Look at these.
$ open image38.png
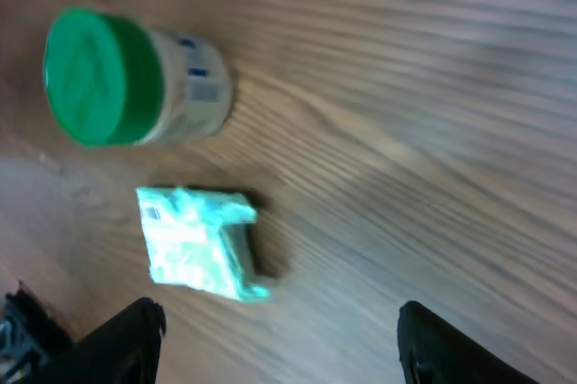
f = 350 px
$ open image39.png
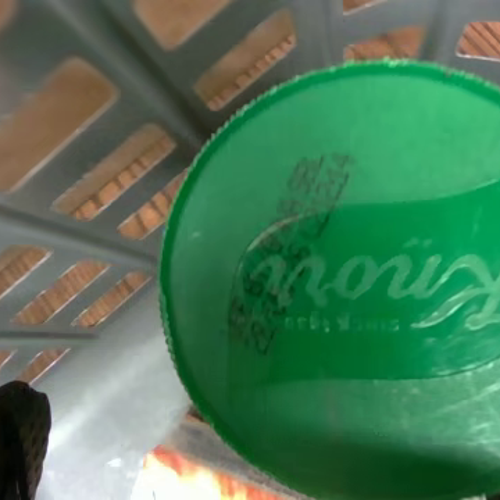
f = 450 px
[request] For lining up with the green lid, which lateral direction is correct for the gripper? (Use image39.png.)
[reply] right
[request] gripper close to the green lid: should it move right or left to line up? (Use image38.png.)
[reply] left
